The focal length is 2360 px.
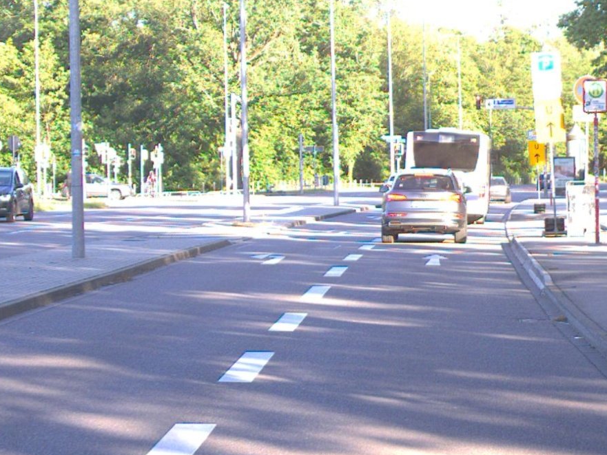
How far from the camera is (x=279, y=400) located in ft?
51.5

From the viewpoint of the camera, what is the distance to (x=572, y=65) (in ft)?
162

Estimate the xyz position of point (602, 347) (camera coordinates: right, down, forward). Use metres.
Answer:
(2.61, 1.04, 20.53)

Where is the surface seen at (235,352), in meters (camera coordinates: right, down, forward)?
(-0.56, 1.03, 19.62)

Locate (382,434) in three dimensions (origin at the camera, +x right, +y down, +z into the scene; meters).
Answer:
(0.46, 1.20, 13.80)

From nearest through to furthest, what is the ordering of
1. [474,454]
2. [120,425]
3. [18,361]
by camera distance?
[474,454] < [120,425] < [18,361]

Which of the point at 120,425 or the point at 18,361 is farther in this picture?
the point at 18,361

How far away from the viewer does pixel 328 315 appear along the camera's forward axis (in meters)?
24.7

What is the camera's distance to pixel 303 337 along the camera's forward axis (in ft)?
70.6

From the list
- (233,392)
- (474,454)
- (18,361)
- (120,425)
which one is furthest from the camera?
(18,361)

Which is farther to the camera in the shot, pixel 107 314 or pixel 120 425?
pixel 107 314

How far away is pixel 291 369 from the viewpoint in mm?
18267

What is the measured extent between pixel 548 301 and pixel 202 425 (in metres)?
13.8

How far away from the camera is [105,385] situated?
54.9ft

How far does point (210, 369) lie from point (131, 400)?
2.49 m

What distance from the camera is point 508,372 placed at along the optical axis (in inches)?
707

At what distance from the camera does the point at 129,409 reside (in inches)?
595

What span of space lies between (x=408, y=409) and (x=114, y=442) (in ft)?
8.50

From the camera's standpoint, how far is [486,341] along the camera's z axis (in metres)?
21.1

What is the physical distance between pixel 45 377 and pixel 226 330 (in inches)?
202

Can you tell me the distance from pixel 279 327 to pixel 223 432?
8853mm

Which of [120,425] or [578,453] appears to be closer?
[578,453]

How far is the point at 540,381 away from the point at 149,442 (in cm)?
470
